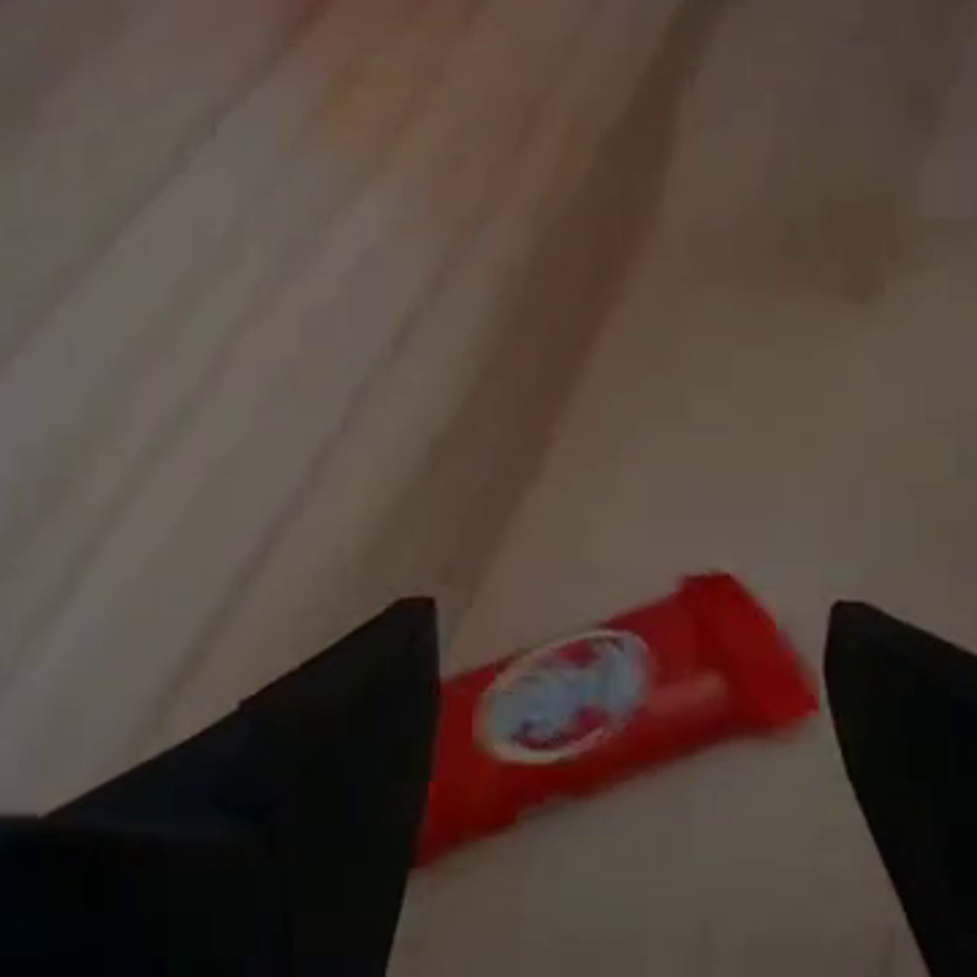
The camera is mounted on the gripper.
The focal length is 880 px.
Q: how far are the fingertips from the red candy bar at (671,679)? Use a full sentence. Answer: The straight-line distance between the gripper tips and the red candy bar at (671,679) is 0.067 m.
